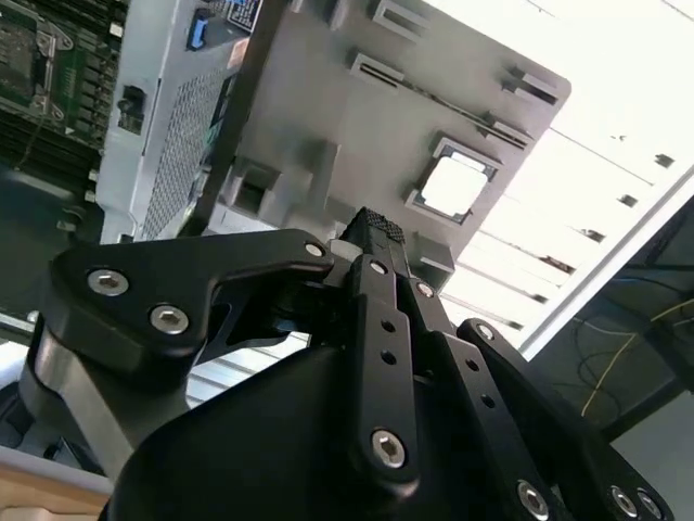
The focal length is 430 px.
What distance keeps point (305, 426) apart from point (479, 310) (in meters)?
0.39

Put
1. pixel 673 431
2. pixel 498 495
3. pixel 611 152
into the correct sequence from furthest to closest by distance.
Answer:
pixel 673 431 → pixel 611 152 → pixel 498 495

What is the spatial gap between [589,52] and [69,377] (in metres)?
0.37

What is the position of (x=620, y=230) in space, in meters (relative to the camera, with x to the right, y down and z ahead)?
(0.247, -0.024, 0.381)

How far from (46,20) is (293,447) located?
1.186 feet

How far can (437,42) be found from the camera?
30.5 cm

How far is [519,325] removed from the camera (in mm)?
447

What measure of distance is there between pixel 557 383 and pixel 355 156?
1.57 metres

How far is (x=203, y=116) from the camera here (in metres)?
0.27

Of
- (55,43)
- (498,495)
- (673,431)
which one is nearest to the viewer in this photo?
(498,495)

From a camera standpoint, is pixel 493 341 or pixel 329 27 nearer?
pixel 493 341

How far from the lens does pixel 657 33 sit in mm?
302

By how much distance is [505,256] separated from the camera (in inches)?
15.86

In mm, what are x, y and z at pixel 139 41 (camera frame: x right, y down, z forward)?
(-79, -83, 164)

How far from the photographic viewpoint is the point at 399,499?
60 mm

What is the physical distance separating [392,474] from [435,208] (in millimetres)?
314

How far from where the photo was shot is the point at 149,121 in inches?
7.15

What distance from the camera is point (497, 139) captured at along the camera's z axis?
31.6 centimetres

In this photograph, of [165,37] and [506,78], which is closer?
[165,37]

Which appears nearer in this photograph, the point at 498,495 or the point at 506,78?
the point at 498,495

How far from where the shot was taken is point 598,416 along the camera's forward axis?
168.9cm

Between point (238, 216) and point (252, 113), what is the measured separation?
9.7 cm

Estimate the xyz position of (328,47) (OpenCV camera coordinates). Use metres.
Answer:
(-0.013, -0.152, 0.309)
